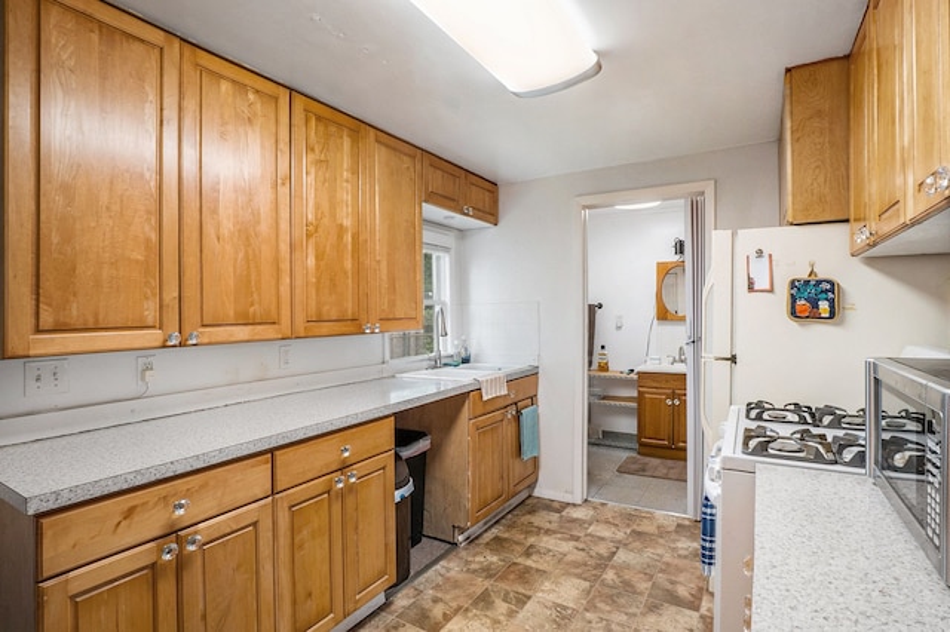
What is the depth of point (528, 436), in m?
3.232
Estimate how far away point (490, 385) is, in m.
2.874
